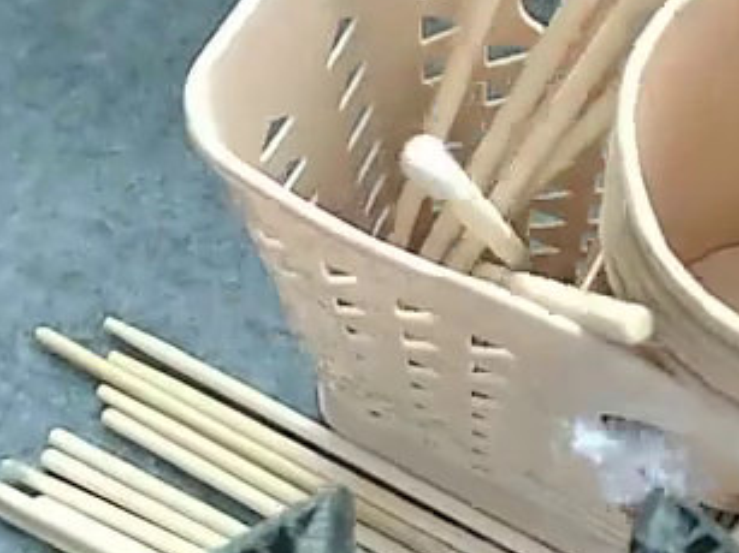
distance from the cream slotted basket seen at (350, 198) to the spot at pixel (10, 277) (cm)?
13.7 cm
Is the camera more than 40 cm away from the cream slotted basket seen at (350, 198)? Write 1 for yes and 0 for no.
0
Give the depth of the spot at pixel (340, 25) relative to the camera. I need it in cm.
22.1 cm
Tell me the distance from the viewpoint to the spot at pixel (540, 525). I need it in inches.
11.6 in
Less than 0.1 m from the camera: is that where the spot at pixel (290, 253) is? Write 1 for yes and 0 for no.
0
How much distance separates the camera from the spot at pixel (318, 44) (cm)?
21.7 cm
